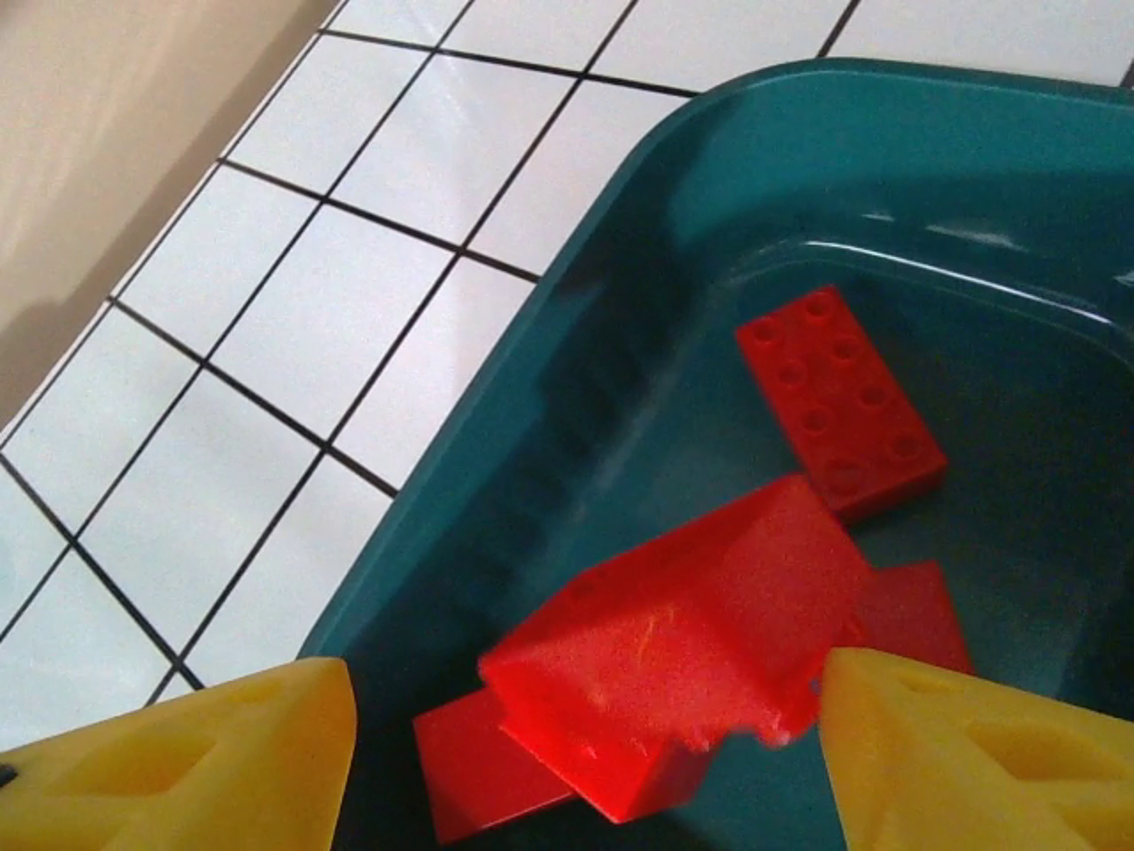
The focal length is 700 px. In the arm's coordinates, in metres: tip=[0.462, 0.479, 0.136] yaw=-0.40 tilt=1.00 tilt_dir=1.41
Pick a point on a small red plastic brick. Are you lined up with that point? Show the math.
Small red plastic brick: at (869, 452)
Where the gripper would land if lowered vertically: (659, 721)
Offset right in the image ≈ 0.049 m
Offset up in the image ≈ 0.067 m
Image right, in the arm's axes = (cos(yaw), sin(yaw)) = (cos(-0.40), sin(-0.40)) = (0.921, -0.389)
Image up, in the arm's axes = (-sin(yaw), cos(yaw)) = (0.389, 0.921)
Move = offset right · image right + offset up · image up = 0.049 · (0.921, -0.389) + 0.067 · (0.389, 0.921) = (0.071, 0.043) m
Target = tip + move = (0.462, 0.479) + (0.071, 0.043) = (0.533, 0.522) m
Distance to move = √(0.071² + 0.043²) = 0.083 m
Lined up (within 0.02 m)? 0.083 ≥ 0.02, so no
